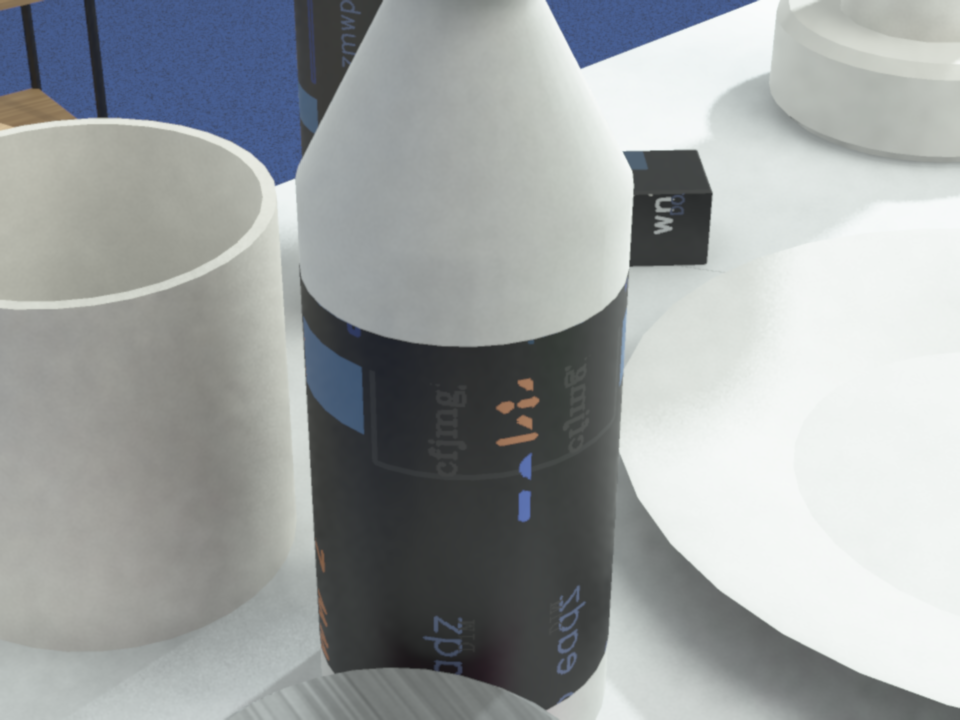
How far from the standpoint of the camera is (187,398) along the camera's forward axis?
14.81 inches

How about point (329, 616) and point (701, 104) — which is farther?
point (701, 104)

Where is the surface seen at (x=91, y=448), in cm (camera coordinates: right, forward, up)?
(-7.9, 37.3, -1.8)

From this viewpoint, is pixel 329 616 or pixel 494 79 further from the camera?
pixel 329 616

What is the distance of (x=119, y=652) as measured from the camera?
0.401 meters

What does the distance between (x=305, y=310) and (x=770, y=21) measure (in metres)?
0.420

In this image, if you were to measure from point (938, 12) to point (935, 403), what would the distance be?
17.5 centimetres

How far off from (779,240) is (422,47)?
27.8 centimetres

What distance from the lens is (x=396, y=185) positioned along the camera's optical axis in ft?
1.000

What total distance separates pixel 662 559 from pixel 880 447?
71 mm

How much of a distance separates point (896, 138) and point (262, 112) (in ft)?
6.739

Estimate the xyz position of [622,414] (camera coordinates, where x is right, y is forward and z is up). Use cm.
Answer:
(3.5, 44.7, -1.3)

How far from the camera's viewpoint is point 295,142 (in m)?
2.505

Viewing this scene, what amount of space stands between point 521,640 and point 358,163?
0.331 feet

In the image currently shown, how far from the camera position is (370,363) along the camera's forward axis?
1.051ft

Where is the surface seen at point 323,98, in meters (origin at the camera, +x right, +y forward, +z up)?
(-0.041, 0.476, 0.068)

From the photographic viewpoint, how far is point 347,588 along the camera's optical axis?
0.354 meters

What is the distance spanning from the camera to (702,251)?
54.4 cm

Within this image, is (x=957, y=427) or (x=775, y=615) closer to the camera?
(x=775, y=615)

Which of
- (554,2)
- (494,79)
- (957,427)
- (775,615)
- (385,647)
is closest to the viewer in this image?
(494,79)

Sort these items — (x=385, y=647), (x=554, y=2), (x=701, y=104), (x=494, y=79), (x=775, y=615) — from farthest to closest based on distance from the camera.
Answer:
(x=554, y=2)
(x=701, y=104)
(x=775, y=615)
(x=385, y=647)
(x=494, y=79)

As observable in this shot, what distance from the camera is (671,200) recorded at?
534mm

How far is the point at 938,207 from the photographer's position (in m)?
0.579
